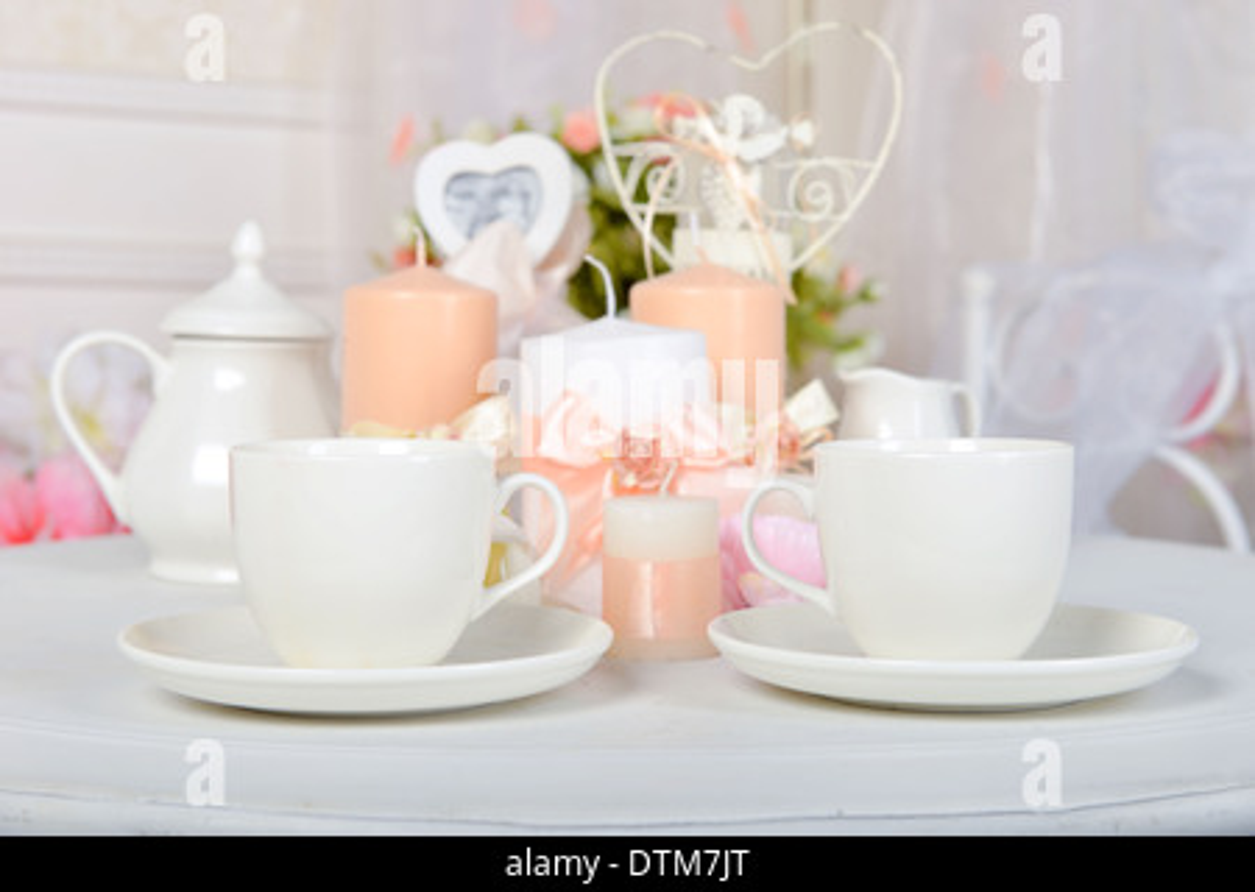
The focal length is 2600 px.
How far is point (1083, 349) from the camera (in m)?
1.577
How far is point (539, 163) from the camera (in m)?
1.180
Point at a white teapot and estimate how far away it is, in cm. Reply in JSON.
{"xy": [210, 411], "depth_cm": 106.0}
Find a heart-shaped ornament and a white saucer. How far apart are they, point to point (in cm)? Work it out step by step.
Heart-shaped ornament: pixel (746, 154), depth ≈ 113.1 cm
White saucer: pixel (447, 684), depth ≈ 79.6 cm
Gap across the image ≈ 22.6 cm
Depth gap = 113.1 - 79.6 = 33.5 cm
Distance = sqrt(gap across the image^2 + depth gap^2) = sqrt(22.6^2 + 33.5^2) = 40.4 cm
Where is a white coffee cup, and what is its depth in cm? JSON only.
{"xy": [372, 544], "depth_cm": 81.2}
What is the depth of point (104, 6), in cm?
187.5
